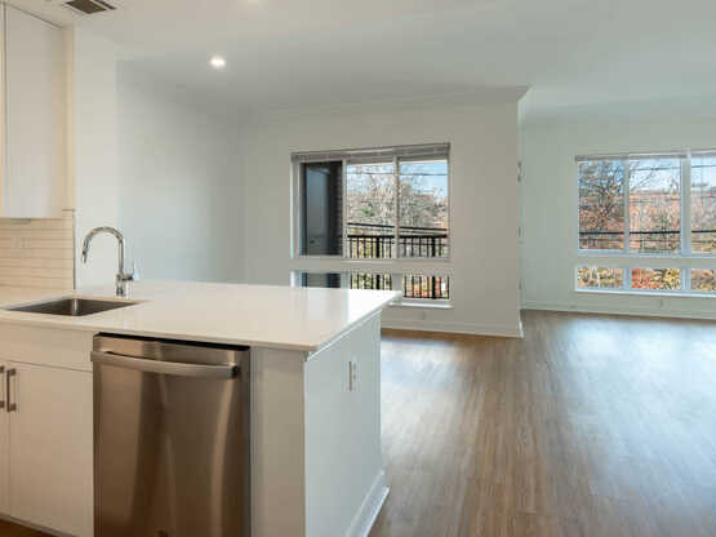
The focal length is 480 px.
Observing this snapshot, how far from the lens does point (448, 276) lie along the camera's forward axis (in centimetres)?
563

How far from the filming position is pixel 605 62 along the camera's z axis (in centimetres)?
438

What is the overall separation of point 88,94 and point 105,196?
0.58m

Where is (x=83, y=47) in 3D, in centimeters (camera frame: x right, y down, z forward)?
(-154, -124, 262)

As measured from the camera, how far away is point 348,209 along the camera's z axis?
20.1 ft

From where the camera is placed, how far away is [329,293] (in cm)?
230

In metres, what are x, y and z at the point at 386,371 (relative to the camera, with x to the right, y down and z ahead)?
(0.23, 0.86, 4.04)

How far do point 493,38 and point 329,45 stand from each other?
1.29 meters

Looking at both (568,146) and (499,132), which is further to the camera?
(568,146)

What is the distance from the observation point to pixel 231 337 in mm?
1394

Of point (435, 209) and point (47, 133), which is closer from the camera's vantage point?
point (47, 133)

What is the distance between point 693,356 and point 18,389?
521 centimetres

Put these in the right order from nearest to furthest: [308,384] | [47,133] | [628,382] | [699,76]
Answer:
[308,384], [47,133], [628,382], [699,76]

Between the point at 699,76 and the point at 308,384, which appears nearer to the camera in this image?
the point at 308,384

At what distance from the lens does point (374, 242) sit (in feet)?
19.8

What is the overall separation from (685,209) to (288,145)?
529 centimetres

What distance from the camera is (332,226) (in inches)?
244

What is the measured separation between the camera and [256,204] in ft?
20.5

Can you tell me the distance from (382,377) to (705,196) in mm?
5391

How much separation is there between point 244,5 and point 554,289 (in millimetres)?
6050

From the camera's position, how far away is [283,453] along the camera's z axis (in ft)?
4.58

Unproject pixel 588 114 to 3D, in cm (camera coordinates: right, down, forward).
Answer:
(294, -197, 625)

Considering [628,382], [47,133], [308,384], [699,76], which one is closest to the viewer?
[308,384]
